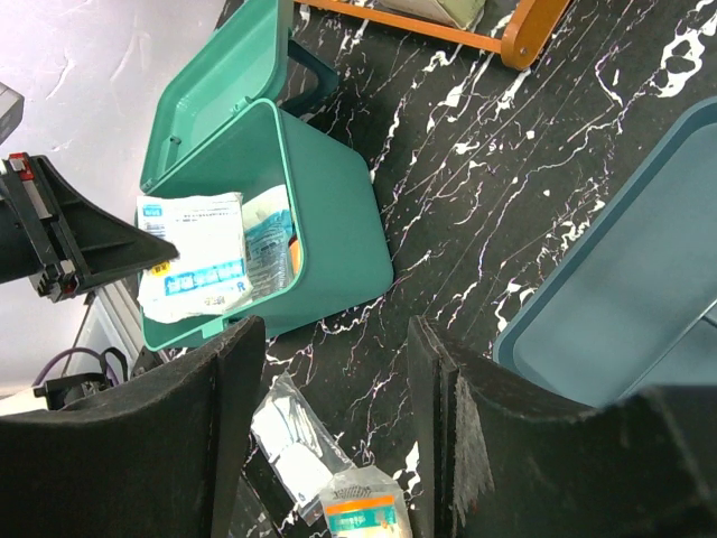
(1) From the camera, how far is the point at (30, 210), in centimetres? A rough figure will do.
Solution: About 29 cm from the camera.
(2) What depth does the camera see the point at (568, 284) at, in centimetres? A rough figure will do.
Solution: About 31 cm from the camera.
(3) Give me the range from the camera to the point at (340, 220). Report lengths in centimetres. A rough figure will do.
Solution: It's 35 cm away.
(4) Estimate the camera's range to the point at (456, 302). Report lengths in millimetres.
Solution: Its depth is about 358 mm.
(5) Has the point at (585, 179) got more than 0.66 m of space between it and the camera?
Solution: no
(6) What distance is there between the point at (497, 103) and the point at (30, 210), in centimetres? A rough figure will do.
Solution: Close to 35 cm.
